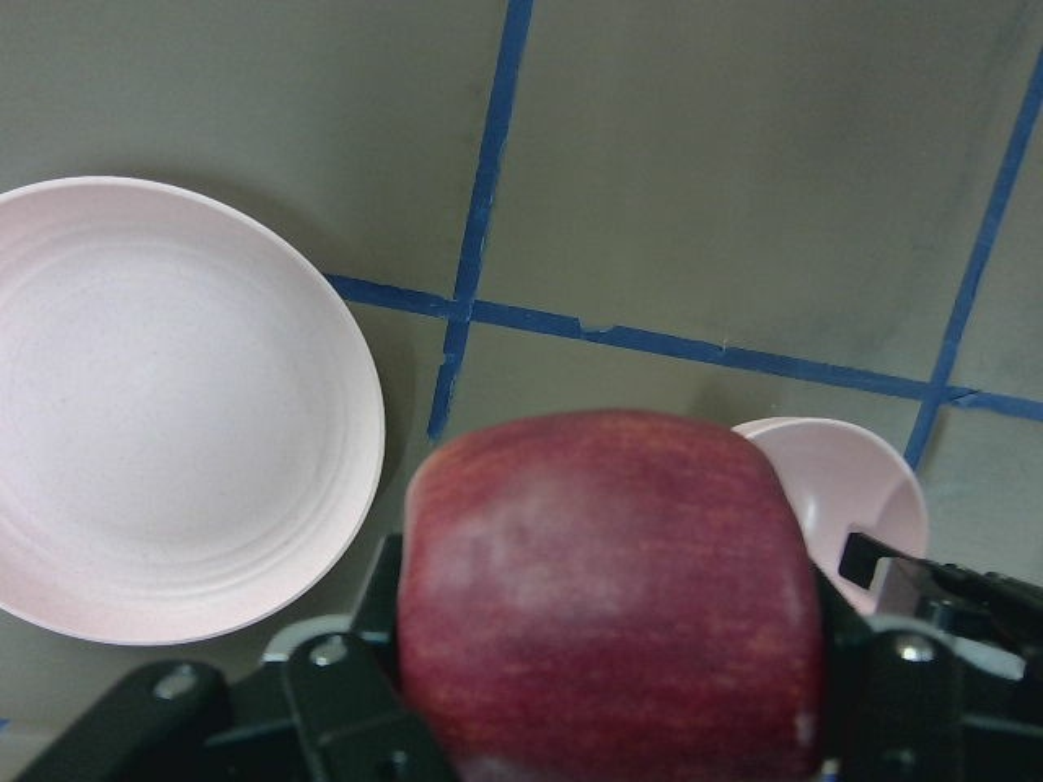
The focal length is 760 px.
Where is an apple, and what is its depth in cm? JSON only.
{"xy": [610, 606], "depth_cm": 11.1}
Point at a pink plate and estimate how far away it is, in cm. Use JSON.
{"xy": [193, 408], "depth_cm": 33.1}
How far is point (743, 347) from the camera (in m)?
0.367
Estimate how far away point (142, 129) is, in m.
0.304
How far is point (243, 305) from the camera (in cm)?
32.2
